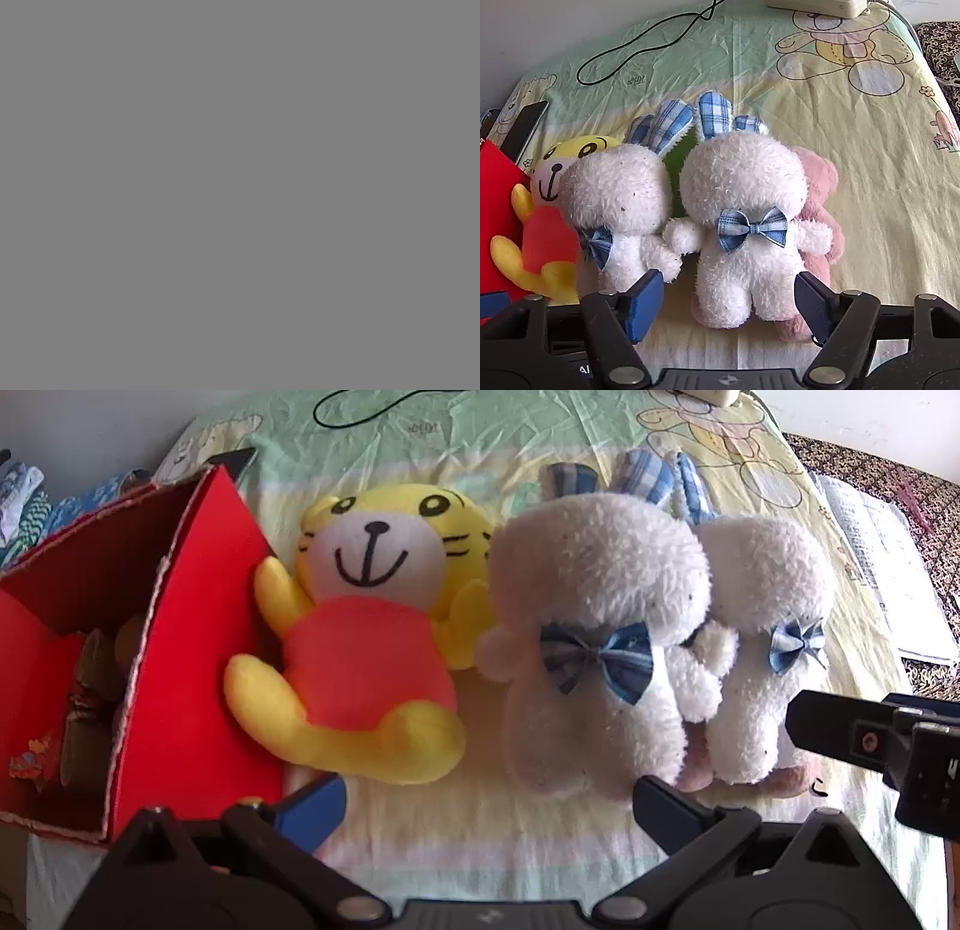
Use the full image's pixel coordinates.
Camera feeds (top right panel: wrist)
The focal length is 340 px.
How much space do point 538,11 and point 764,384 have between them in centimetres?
75.6

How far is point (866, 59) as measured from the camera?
358 mm

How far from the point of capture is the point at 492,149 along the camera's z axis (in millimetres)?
307

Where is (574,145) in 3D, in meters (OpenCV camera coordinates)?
(-0.150, -0.051, 0.331)

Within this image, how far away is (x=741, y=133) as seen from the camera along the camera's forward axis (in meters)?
0.209

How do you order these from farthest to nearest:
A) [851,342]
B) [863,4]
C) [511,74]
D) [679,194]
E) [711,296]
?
[511,74]
[863,4]
[679,194]
[711,296]
[851,342]

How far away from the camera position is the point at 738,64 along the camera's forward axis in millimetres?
424

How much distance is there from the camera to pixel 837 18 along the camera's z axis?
16.37 inches

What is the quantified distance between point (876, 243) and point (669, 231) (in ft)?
0.530

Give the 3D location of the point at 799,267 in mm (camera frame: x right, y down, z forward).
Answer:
(50, 45, 208)

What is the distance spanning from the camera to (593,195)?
0.666 ft

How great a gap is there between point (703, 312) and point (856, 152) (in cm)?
19.9

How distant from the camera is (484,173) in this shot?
29.5 cm

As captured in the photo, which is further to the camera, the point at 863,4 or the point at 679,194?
the point at 863,4

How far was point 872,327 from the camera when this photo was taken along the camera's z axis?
0.074 m

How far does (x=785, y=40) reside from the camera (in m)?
0.422

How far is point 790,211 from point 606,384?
0.540ft

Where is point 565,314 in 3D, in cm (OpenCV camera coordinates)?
(-4.3, 3.3, 8.3)

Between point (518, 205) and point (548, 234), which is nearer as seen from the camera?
point (548, 234)

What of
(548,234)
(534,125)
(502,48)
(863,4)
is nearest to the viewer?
(548,234)

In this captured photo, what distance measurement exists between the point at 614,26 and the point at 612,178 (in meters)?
0.539

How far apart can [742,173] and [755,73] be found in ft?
0.827

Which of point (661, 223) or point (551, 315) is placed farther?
point (661, 223)
